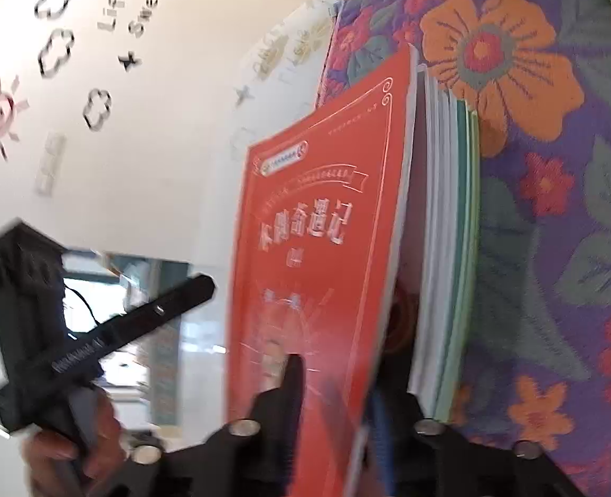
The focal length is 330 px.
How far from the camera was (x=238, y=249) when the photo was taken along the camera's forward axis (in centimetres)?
24.0

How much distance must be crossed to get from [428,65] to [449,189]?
10.8cm

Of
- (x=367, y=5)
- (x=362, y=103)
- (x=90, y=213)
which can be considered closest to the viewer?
(x=362, y=103)

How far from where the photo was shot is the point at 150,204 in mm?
1275

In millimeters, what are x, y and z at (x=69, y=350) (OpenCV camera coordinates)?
(-122, 48, 129)

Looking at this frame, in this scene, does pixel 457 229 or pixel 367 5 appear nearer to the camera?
pixel 457 229

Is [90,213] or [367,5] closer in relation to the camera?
[367,5]

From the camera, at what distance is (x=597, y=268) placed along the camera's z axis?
86 mm

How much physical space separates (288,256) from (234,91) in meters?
0.52

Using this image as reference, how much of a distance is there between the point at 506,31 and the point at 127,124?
1.44 metres

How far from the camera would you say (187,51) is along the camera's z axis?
4.219 feet

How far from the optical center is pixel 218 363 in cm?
40.1

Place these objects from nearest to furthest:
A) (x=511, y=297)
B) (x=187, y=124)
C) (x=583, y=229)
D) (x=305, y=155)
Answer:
(x=583, y=229)
(x=511, y=297)
(x=305, y=155)
(x=187, y=124)

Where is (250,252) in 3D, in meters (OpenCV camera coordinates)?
(-0.038, 0.002, 0.222)

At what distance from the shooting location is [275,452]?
69mm

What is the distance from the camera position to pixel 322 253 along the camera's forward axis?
5.70 inches

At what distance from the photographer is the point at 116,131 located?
116.7 centimetres

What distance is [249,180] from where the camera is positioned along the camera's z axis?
246 mm

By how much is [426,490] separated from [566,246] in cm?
10.4

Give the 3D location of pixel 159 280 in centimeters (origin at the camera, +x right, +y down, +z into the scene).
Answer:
(-69.5, 13.8, 143.0)

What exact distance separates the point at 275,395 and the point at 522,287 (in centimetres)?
10.5

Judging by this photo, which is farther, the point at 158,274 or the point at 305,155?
the point at 158,274

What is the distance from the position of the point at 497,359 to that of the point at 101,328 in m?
0.19
